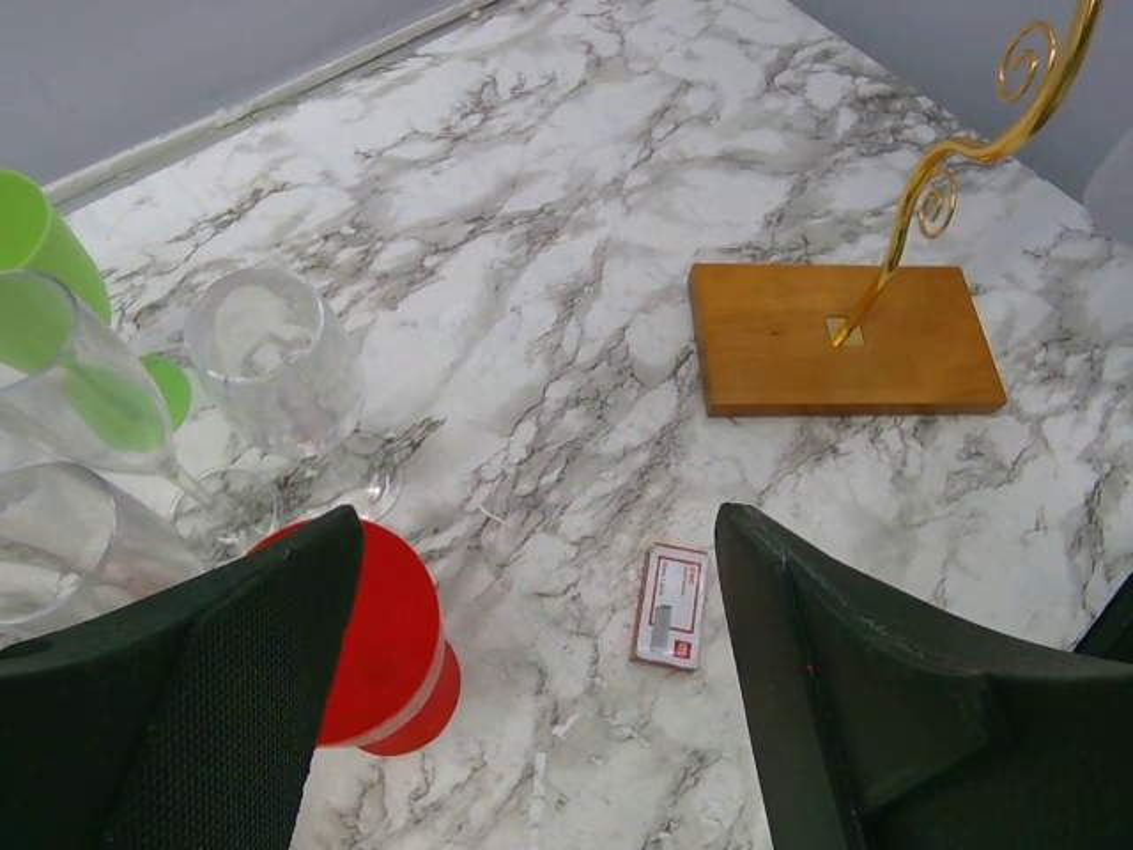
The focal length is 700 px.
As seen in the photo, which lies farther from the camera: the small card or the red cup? the small card
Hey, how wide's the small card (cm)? 3.8 cm
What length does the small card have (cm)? 6.8 cm
